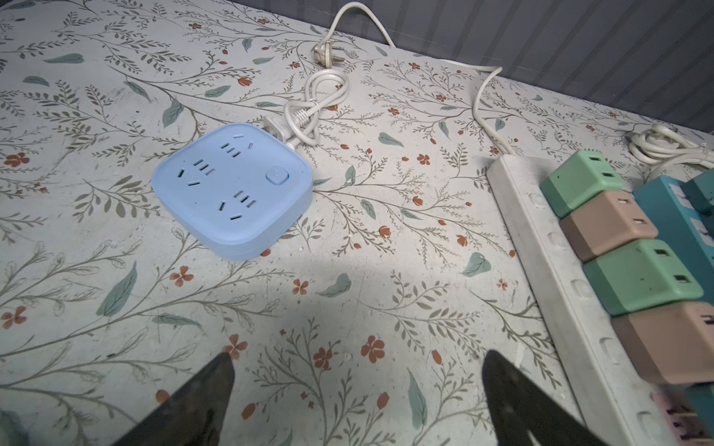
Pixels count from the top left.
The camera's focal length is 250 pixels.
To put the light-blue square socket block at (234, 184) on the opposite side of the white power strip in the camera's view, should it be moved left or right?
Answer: right
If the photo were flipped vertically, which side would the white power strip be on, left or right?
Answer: right
